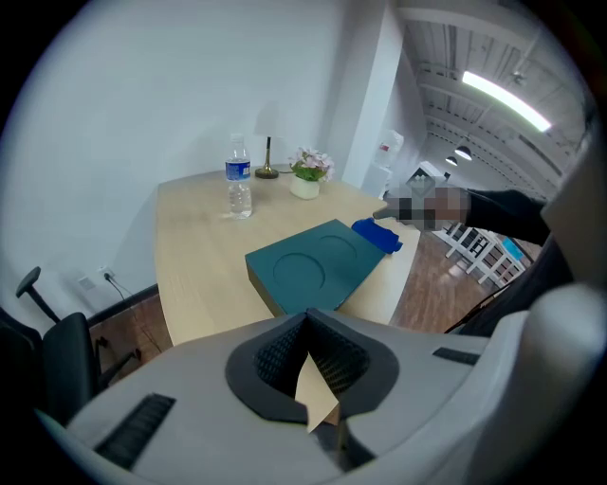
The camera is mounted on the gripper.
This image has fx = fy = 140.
Prompt: In this picture, how far from the camera is pixel (216,196)? (in mm) A rough figure will do.
Response: 490 mm

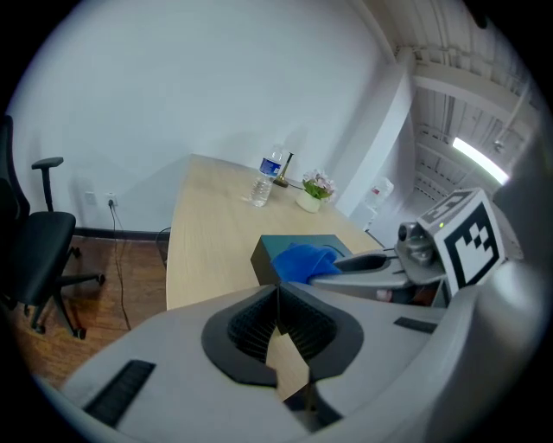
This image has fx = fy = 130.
Prompt: In this picture, how far from the camera is pixel (162,210)? (in mm) A rough figure will do.
Response: 761 mm

